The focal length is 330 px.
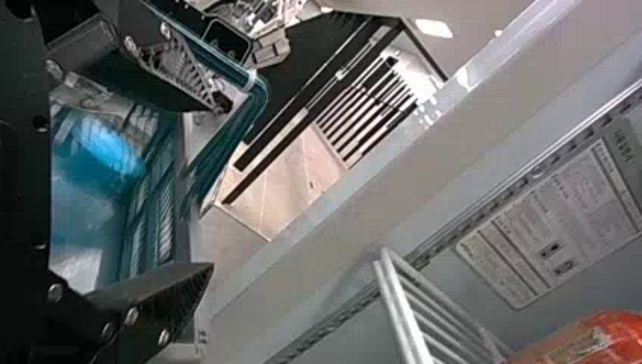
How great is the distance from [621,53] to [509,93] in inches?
3.05

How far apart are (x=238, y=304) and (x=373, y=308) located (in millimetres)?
124

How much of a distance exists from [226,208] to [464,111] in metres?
1.00

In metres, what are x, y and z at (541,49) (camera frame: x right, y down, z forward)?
(0.142, -0.087, 0.216)

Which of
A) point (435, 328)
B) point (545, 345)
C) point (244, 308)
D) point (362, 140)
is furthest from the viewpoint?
point (362, 140)

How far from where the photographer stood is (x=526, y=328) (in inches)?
13.95

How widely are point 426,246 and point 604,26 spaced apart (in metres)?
0.20

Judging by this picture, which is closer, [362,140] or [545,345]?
[545,345]

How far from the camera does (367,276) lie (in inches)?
11.53

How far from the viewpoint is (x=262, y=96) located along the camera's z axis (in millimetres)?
261

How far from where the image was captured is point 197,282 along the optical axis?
159 millimetres

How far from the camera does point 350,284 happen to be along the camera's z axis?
0.29 meters

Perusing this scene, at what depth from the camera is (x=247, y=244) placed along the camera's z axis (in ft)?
3.67

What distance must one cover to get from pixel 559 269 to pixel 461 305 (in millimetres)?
101

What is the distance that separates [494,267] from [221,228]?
0.93 metres

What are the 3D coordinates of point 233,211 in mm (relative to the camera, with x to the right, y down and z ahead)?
(-320, 108, 1140)

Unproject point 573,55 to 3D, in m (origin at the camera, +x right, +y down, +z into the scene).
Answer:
(0.166, -0.084, 0.219)

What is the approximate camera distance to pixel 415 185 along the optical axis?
0.835ft

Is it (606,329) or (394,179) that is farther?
(394,179)

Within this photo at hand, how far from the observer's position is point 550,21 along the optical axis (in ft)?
0.69

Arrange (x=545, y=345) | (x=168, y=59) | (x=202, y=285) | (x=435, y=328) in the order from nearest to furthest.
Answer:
1. (x=168, y=59)
2. (x=202, y=285)
3. (x=545, y=345)
4. (x=435, y=328)

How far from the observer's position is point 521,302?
13.18 inches

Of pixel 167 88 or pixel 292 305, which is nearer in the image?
pixel 167 88
